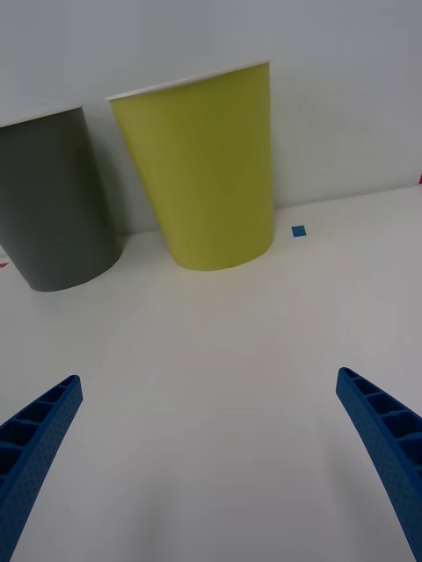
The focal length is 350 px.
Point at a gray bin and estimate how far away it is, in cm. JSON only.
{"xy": [56, 203], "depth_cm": 45.1}
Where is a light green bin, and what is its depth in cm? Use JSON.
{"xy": [207, 171], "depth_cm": 38.9}
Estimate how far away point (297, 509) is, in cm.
20.6
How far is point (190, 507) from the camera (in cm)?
21.9
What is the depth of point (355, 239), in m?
0.46
